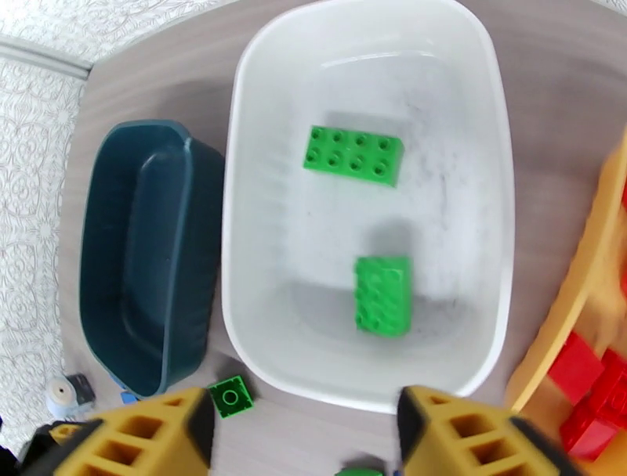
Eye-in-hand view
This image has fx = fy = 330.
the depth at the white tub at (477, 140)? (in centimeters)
18.2 cm
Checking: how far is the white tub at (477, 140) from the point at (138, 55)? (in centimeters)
44.3 cm
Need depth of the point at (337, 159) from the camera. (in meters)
0.211 m
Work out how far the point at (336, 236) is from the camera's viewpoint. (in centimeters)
23.2 cm
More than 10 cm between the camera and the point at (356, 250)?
yes
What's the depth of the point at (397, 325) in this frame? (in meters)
0.192 m
